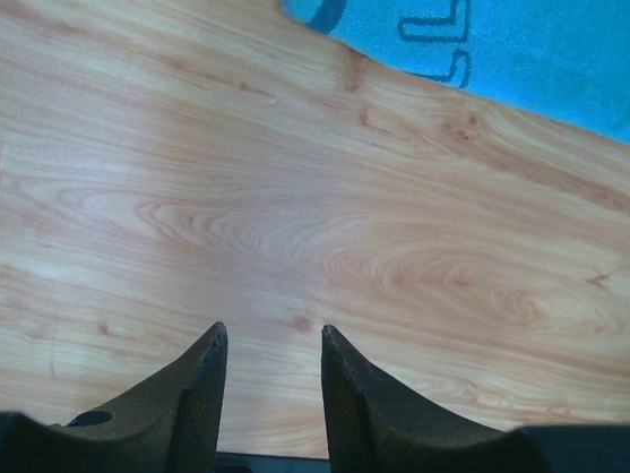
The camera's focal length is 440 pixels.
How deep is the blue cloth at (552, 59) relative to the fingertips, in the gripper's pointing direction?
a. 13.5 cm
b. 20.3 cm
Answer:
b
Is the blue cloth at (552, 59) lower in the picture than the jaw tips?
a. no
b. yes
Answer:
a
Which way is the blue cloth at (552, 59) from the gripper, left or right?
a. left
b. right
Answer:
b
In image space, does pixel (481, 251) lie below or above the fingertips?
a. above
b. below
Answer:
a
